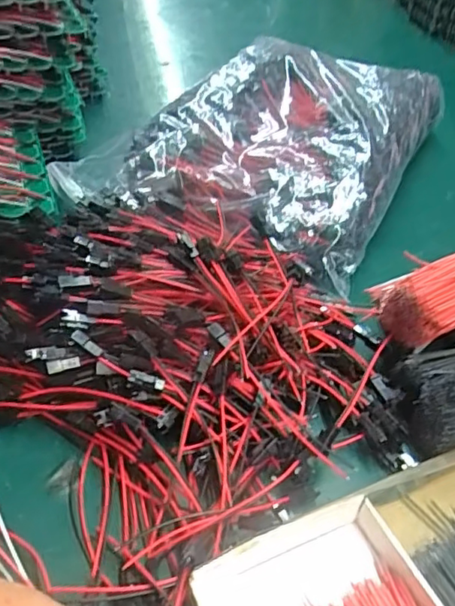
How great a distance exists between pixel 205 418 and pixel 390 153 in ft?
0.916

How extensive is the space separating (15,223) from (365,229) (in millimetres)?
246

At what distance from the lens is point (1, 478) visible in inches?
11.47

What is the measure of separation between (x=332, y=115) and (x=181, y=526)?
14.73 inches

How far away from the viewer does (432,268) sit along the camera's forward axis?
1.101ft

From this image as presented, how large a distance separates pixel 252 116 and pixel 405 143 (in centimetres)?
12.9

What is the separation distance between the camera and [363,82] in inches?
21.13

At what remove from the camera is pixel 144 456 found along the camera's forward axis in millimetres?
292

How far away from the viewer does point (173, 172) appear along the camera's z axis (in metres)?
0.458

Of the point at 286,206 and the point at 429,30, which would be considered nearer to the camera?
the point at 286,206

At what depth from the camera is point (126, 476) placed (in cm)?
29.0

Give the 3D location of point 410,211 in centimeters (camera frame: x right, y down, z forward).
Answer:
(15.1, -7.6, 48.7)

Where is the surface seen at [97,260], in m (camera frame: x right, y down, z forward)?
(-0.074, -0.024, 0.330)

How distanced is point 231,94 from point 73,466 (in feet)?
1.163

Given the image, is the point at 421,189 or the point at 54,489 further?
the point at 421,189

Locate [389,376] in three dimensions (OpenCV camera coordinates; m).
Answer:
(0.095, 0.043, 0.343)

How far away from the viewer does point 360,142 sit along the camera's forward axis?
46.3 centimetres

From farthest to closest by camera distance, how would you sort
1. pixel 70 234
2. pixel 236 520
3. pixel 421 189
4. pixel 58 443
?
pixel 421 189 > pixel 70 234 > pixel 58 443 > pixel 236 520

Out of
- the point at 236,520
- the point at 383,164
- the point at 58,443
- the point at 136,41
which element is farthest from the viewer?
the point at 136,41

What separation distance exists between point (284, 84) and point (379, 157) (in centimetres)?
13.5

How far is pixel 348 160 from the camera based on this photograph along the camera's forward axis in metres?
0.451

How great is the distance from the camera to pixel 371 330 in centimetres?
35.4

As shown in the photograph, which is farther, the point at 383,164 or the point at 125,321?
the point at 383,164
